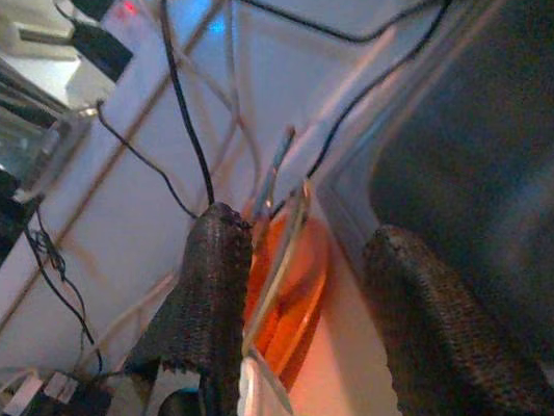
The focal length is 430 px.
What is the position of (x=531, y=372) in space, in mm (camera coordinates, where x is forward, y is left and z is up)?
(59, -37, -24)

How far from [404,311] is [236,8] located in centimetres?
43.0

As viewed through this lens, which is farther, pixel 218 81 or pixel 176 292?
pixel 218 81

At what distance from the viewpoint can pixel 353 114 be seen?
1.572ft

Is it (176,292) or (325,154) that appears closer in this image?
(176,292)

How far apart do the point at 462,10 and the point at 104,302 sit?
21.24 inches

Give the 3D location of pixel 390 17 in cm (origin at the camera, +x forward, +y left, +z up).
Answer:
(45.3, -12.1, 20.3)

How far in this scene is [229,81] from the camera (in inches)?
18.25

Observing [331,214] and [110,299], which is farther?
[110,299]

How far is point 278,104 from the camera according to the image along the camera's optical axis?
0.479 meters

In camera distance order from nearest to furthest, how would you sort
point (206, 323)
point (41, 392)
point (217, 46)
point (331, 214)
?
point (206, 323) → point (331, 214) → point (217, 46) → point (41, 392)

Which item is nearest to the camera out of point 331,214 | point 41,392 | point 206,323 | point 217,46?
point 206,323

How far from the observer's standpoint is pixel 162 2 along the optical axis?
1.421 ft

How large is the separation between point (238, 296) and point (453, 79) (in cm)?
37.7

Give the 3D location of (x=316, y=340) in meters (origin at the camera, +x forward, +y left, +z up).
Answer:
(0.267, -0.025, -0.086)

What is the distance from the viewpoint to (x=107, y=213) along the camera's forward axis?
1.680 ft

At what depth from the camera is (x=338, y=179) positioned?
0.422 meters

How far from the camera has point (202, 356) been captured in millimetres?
60

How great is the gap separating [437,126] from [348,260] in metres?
0.176

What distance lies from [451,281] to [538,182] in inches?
15.34

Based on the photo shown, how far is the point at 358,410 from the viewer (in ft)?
0.642

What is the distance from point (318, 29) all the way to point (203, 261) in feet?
1.205

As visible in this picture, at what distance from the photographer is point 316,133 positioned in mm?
490
